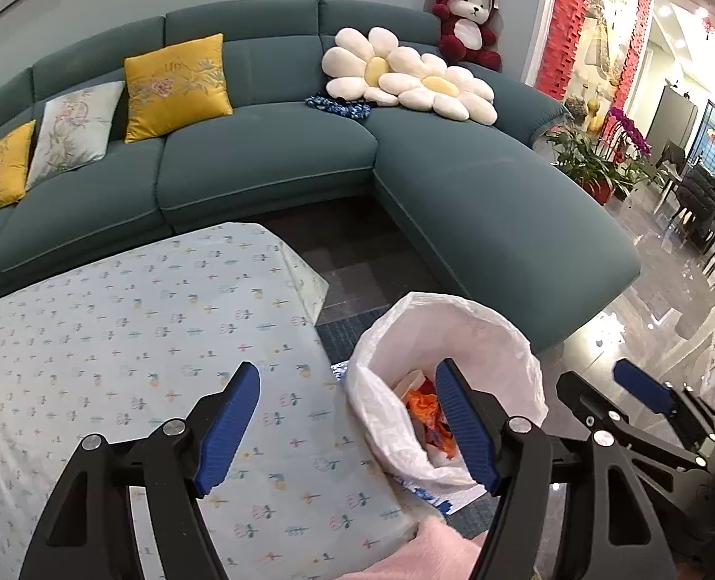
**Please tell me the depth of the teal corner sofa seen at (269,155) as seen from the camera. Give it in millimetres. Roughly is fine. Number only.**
819

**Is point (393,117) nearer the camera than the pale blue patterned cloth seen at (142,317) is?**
no

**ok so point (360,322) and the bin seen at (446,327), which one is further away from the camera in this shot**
point (360,322)

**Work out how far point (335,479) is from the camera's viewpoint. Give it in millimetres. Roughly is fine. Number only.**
280

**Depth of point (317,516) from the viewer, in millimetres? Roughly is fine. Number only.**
252

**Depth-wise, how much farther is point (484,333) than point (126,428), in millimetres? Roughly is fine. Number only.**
160

